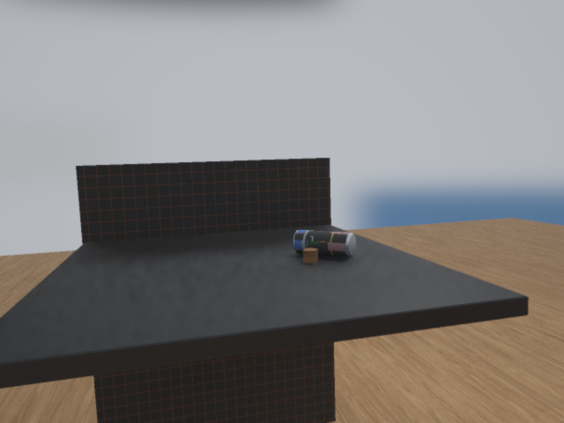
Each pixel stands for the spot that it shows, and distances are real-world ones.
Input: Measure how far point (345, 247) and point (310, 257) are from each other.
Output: About 7.9 centimeters
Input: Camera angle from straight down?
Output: About 84 degrees
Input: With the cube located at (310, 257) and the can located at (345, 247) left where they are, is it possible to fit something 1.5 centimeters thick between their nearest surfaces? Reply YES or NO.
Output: YES
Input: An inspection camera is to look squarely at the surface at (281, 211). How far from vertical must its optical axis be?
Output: About 90 degrees
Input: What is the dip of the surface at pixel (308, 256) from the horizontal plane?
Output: About 90 degrees
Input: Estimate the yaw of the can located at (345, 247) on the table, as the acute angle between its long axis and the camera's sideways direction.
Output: About 29 degrees
